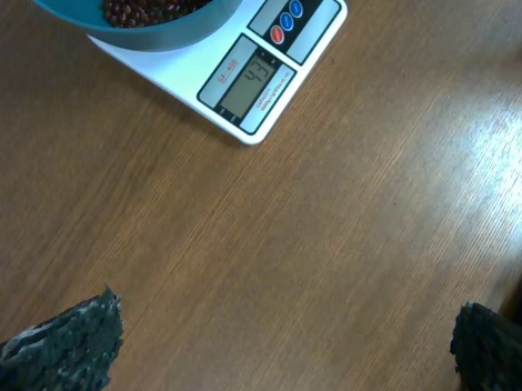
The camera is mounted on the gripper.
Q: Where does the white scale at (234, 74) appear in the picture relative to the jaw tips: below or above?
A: In the picture, the white scale at (234, 74) is above the jaw tips.
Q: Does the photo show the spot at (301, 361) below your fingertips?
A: Yes.
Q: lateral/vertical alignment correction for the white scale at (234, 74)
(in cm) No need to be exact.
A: About 5 cm left and 3 cm up.
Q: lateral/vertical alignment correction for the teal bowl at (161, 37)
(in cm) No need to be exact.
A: About 8 cm left and 6 cm up.
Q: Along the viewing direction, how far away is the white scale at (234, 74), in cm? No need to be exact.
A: 30 cm.
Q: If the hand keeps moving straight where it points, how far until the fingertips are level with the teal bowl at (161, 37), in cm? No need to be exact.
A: Looks like 18 cm.
